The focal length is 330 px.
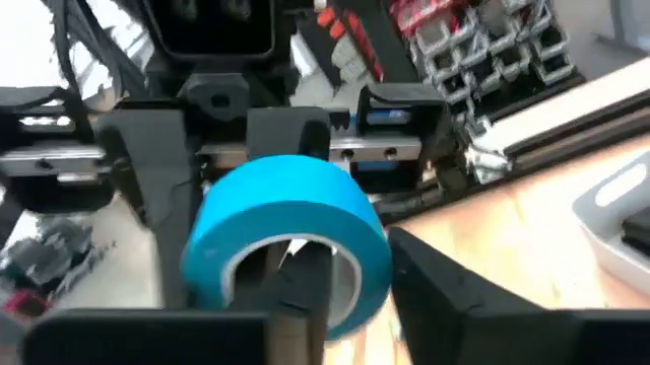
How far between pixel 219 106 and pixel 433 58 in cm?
218.2

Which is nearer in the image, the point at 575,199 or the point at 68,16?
the point at 575,199

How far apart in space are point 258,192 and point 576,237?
442 millimetres

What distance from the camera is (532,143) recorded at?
1.718ft

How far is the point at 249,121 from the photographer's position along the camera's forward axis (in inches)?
4.60

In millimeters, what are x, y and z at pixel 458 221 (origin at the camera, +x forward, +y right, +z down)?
(520, 211, 59)

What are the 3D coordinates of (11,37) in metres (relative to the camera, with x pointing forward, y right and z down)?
(2.613, -2.521, -1.186)

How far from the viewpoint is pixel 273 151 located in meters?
0.116

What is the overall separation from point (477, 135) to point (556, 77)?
1.800 metres

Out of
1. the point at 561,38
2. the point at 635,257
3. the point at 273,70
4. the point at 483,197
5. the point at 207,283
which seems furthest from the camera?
the point at 561,38

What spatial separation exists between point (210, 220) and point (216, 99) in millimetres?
72

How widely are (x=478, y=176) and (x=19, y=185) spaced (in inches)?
21.55

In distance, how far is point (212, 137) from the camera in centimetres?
14.1

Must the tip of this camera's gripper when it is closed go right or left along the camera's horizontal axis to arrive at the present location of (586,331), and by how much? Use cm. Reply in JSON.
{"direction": "right", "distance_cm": 1.7}

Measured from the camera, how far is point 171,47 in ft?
0.446

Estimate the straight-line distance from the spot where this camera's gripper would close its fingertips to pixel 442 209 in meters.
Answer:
0.492

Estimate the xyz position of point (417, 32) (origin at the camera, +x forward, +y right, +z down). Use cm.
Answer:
(199.1, 56.2, -92.7)

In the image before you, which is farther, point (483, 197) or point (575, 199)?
point (483, 197)

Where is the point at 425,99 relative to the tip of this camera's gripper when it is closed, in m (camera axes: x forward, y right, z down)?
(0.023, 0.030, -0.053)

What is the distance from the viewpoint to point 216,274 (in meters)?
0.086

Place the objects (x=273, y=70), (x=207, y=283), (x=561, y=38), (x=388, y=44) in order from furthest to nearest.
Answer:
1. (x=561, y=38)
2. (x=388, y=44)
3. (x=273, y=70)
4. (x=207, y=283)

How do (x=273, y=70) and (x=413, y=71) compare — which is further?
(x=413, y=71)

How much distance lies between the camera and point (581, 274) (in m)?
0.354

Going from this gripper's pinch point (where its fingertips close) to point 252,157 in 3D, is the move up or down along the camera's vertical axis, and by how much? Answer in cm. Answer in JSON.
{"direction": "up", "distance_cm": 2.8}

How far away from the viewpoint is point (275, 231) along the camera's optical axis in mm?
83

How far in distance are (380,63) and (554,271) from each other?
1.132 ft

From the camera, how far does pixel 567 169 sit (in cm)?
47.1
